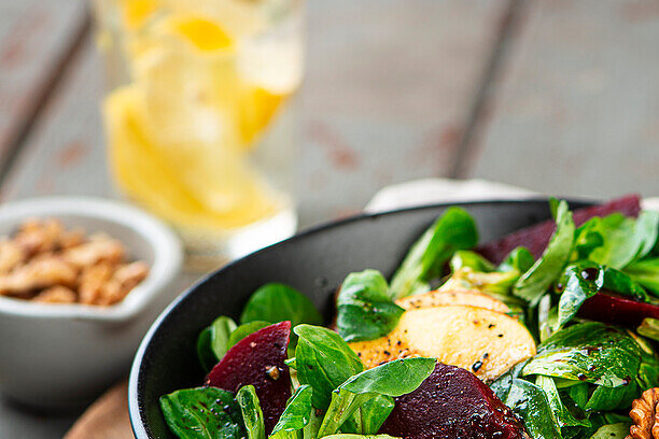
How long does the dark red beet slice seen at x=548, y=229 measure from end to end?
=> 0.058 metres
